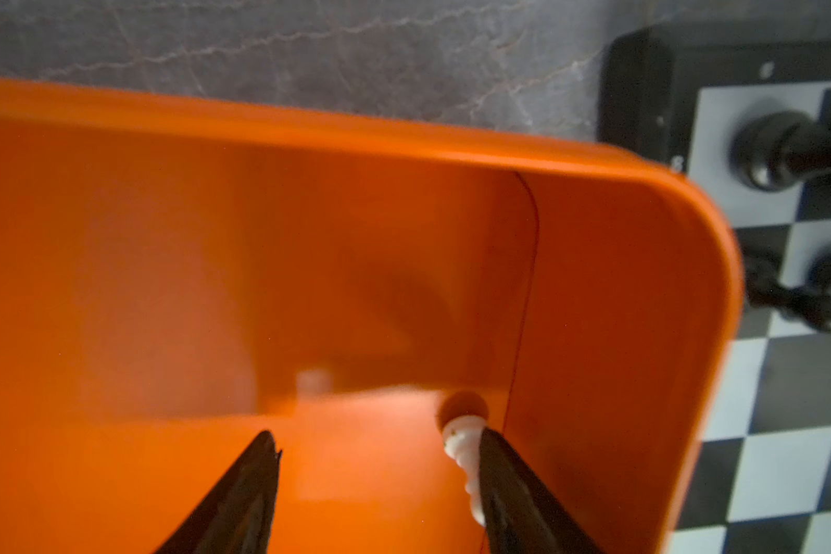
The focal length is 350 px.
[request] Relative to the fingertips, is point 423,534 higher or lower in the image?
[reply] Lower.
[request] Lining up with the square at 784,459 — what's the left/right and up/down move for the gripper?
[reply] 0.130 metres right / 0.019 metres down.
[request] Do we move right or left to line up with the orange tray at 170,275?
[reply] Left.
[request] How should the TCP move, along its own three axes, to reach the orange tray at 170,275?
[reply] 0.056 metres left / 0.038 metres up / 0.022 metres forward.
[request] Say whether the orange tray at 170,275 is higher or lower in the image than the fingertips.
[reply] Higher.
